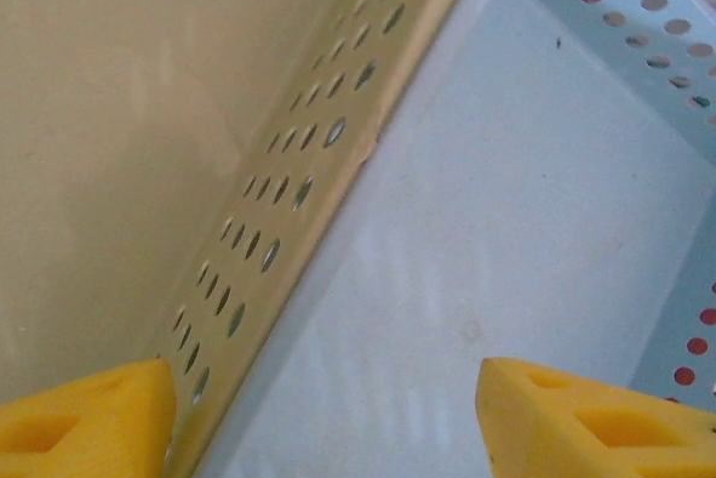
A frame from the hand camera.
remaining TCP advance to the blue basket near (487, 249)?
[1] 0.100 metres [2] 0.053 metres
1
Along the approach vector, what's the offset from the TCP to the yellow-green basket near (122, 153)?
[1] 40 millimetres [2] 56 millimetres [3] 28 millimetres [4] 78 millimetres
4
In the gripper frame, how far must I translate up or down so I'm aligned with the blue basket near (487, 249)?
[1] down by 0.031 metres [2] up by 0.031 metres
1
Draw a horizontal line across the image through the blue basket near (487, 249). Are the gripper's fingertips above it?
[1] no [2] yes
1
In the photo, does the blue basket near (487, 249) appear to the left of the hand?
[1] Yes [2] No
2
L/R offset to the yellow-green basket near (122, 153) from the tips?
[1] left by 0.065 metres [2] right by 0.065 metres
1
